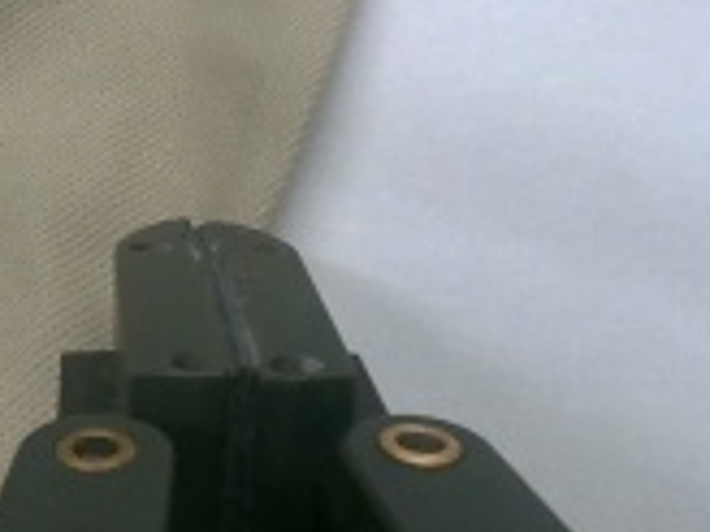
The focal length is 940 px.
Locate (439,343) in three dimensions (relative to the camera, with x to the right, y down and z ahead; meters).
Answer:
(0.009, 0.009, 0.115)

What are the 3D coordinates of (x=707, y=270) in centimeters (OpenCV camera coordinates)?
(4.1, 0.1, 12.5)

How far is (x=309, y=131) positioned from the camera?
131mm

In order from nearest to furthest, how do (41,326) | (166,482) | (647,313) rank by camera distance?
1. (166,482)
2. (41,326)
3. (647,313)

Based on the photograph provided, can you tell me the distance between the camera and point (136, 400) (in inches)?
2.95

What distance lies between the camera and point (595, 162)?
0.436 ft

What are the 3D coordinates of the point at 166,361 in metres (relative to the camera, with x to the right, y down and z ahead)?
(-0.016, 0.008, 0.077)

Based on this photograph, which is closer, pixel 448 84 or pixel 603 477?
pixel 603 477

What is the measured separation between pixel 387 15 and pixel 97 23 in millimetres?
42

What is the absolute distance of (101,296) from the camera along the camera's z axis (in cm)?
10.0

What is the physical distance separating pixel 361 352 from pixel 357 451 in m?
0.04

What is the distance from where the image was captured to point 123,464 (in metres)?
0.07

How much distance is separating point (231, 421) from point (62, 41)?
0.07 meters

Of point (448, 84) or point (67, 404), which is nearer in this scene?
point (67, 404)

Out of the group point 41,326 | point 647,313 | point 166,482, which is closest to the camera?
point 166,482

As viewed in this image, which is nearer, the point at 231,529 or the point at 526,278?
the point at 231,529

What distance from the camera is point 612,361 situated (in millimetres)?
117

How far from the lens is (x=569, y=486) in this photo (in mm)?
108

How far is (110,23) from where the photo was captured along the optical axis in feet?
0.42

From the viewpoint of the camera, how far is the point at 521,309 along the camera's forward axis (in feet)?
0.39

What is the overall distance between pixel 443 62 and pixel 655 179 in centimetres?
3.2

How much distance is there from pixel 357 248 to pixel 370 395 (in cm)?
3.8
